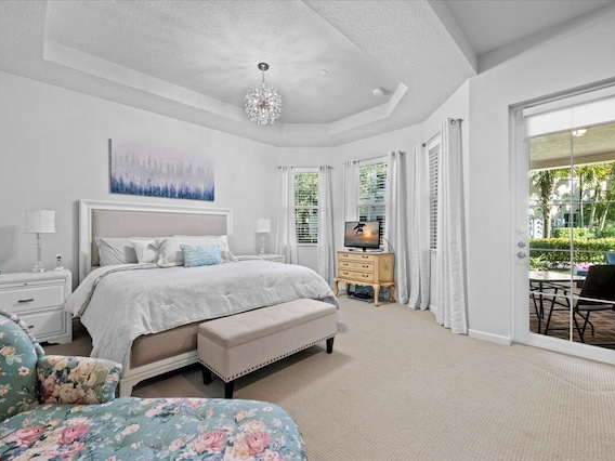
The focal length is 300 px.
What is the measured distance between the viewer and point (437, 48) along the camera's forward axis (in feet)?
8.92

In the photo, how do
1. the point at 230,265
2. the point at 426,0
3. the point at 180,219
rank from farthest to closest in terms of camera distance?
the point at 180,219 → the point at 230,265 → the point at 426,0

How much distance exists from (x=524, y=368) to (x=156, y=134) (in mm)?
4844

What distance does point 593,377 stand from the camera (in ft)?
7.59

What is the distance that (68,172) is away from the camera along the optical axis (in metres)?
3.48

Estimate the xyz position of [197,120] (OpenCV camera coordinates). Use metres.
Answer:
(-1.60, -1.60, 4.42)

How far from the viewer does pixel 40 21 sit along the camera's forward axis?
7.77ft

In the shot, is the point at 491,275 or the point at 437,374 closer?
the point at 437,374

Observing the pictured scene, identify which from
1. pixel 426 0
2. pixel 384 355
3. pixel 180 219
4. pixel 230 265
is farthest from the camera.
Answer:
pixel 180 219

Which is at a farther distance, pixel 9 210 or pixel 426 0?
pixel 9 210

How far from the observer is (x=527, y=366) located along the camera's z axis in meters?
2.51

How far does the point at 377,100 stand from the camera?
171 inches

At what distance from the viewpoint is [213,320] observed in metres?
2.39

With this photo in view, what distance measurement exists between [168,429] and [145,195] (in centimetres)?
364

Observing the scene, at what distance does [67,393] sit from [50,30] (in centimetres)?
322

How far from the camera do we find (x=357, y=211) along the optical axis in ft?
17.9

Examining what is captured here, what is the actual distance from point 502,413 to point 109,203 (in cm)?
430

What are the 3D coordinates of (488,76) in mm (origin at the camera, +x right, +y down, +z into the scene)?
(1838, -1564, 3071)

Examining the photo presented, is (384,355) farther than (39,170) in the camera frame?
No

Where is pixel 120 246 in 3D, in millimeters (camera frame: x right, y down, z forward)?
(-2168, 180, 3524)

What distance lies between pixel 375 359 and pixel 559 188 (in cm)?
233

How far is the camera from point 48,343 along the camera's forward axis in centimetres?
300

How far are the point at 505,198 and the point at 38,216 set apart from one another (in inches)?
179
